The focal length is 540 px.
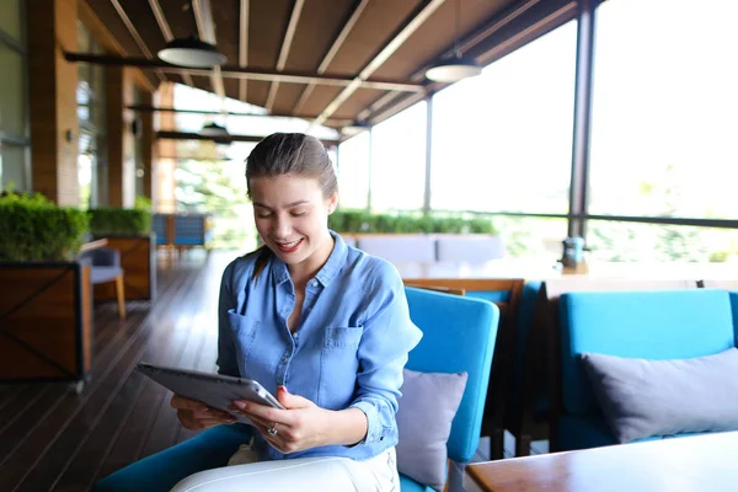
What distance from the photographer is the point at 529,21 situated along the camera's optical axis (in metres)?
5.90

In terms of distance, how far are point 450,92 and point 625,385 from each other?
7938 mm

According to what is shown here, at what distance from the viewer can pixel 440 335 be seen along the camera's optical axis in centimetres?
169

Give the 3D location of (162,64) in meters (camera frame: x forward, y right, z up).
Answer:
(7.48, -2.85, 2.51)

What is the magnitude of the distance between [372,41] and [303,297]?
22.6 feet

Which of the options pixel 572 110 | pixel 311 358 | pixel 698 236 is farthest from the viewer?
pixel 572 110

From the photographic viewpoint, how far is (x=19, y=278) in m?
3.40

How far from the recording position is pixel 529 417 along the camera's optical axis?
7.65 feet

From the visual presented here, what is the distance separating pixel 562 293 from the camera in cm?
201

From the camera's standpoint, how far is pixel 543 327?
2.26 meters

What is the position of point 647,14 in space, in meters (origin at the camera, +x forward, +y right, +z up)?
(4.81, 2.48, 2.06)

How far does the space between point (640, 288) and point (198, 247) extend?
11.3 m

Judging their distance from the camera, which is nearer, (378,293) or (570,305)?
(378,293)

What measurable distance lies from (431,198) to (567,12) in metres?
4.56

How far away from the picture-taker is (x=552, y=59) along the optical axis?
616 cm

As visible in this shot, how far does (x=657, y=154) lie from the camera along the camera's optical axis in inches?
187

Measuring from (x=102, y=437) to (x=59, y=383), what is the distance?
979 mm

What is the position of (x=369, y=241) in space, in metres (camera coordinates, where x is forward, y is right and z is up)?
(4.51, 0.01, 0.04)

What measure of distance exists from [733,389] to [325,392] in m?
1.45

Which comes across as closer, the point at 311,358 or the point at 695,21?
the point at 311,358

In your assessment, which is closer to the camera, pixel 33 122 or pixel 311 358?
pixel 311 358

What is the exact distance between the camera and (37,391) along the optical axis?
11.1ft

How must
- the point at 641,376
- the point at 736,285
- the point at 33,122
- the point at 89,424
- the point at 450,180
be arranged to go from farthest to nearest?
the point at 450,180, the point at 33,122, the point at 89,424, the point at 736,285, the point at 641,376
